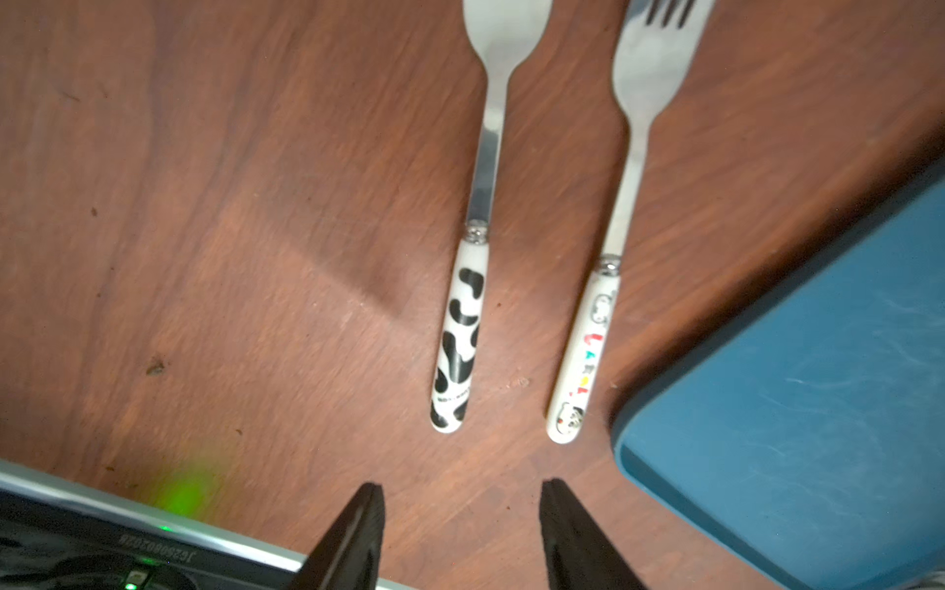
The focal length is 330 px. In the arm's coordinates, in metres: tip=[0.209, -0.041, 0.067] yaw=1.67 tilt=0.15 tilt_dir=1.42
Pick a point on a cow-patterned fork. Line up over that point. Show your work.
Cow-patterned fork: at (460, 336)
Spot straight below the gripper: (453, 381)
Error right in the picture ≈ 0.003 m
Error up in the picture ≈ 0.020 m
Picture right, in the arm's axes = (cos(yaw), sin(yaw)) = (cos(1.67), sin(1.67)) = (-0.099, 0.995)
Picture up, in the arm's axes = (-sin(yaw), cos(yaw)) = (-0.995, -0.099)
Move = error right × picture right + error up × picture up = 0.003 × (-0.099, 0.995) + 0.020 × (-0.995, -0.099) = (-0.020, 0.001) m
Target = tip + move = (0.209, -0.041) + (-0.020, 0.001) = (0.189, -0.040) m
Length of the move = √((-0.020)² + 0.001²) = 0.02002 m
Lined up to begin with (within 0.02 m)? 0.02002 ≥ 0.02, so no
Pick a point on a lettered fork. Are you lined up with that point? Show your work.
Lettered fork: at (587, 347)
Spot straight below the gripper: (453, 381)
Error right in the picture ≈ 0.053 m
Error up in the picture ≈ 0.011 m
Picture right, in the arm's axes = (cos(yaw), sin(yaw)) = (cos(1.67), sin(1.67)) = (-0.099, 0.995)
Picture up, in the arm's axes = (-sin(yaw), cos(yaw)) = (-0.995, -0.099)
Move = error right × picture right + error up × picture up = 0.053 × (-0.099, 0.995) + 0.011 × (-0.995, -0.099) = (-0.016, 0.052) m
Target = tip + move = (0.209, -0.041) + (-0.016, 0.052) = (0.193, 0.011) m
Length of the move = √((-0.016)² + 0.052²) = 0.054 m
Lined up (within 0.02 m)? 0.054 ≥ 0.02, so no
